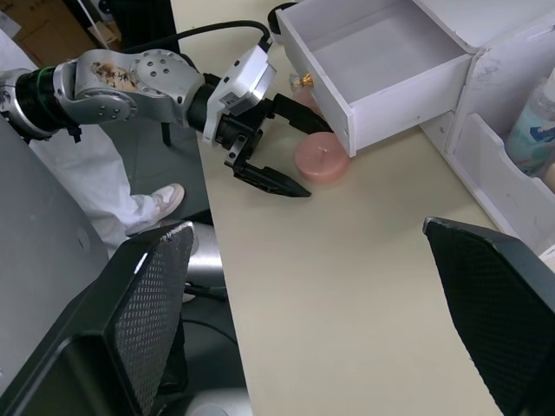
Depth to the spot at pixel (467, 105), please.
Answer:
10.5 inches.
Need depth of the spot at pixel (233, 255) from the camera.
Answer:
13.1 inches.
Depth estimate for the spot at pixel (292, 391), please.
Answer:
10.4 inches.
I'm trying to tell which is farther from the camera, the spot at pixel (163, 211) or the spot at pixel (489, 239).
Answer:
The spot at pixel (163, 211).
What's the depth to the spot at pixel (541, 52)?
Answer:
9.6 inches.
